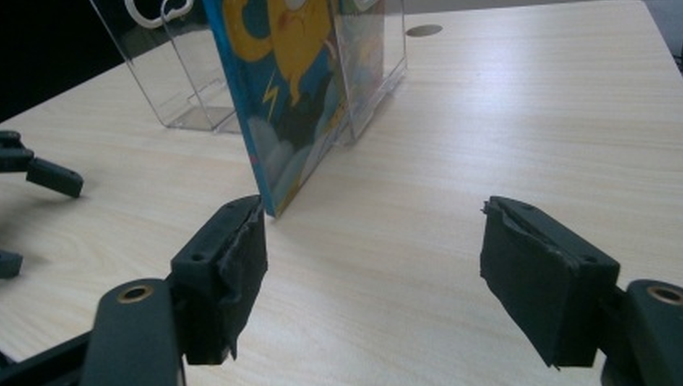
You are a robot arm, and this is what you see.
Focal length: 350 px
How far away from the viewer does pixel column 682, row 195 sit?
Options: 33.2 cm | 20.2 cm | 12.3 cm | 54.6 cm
20.2 cm
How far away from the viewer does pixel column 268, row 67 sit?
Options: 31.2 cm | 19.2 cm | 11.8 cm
19.2 cm
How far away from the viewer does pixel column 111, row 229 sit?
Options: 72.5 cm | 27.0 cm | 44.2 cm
27.0 cm
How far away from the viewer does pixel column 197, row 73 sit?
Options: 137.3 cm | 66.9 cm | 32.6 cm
32.6 cm
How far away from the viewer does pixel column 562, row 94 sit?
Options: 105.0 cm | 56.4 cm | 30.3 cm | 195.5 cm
30.3 cm
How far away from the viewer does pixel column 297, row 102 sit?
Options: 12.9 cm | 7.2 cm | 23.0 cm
23.0 cm
